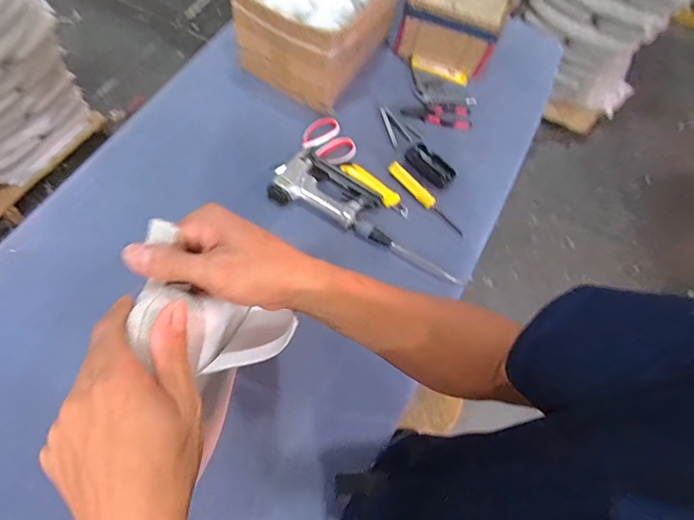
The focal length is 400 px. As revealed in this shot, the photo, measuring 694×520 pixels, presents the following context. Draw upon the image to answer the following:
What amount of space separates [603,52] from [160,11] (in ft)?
6.64

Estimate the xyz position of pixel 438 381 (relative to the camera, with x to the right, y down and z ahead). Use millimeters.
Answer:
(79, 107, 359)

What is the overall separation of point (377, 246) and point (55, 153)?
137.8 cm

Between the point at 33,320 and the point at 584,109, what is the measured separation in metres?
2.17

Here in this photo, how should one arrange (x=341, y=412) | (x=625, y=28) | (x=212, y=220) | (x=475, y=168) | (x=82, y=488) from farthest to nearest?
(x=625, y=28), (x=475, y=168), (x=341, y=412), (x=212, y=220), (x=82, y=488)

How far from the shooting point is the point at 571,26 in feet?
5.29

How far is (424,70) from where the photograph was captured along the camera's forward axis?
94.8 centimetres

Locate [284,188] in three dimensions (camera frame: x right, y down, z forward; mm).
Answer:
(-121, -137, 752)

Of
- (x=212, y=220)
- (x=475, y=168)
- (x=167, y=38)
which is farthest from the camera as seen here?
(x=167, y=38)

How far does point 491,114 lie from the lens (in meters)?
0.96

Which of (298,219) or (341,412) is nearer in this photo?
(341,412)

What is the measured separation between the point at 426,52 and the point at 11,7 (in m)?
1.16

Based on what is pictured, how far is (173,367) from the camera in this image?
0.22 metres

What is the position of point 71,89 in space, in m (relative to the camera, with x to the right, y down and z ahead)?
(-1.019, -0.633, 1.364)

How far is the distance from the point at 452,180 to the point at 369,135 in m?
0.20

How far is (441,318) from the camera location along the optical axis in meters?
0.35

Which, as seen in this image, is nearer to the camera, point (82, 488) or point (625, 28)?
point (82, 488)

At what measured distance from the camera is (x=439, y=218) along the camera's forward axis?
2.681 feet

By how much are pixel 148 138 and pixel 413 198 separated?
0.59 metres

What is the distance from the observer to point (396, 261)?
2.557 ft

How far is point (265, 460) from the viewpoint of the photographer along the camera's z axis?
60.7 centimetres

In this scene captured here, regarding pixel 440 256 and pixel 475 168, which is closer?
pixel 440 256

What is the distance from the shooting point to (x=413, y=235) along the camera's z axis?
31.04 inches
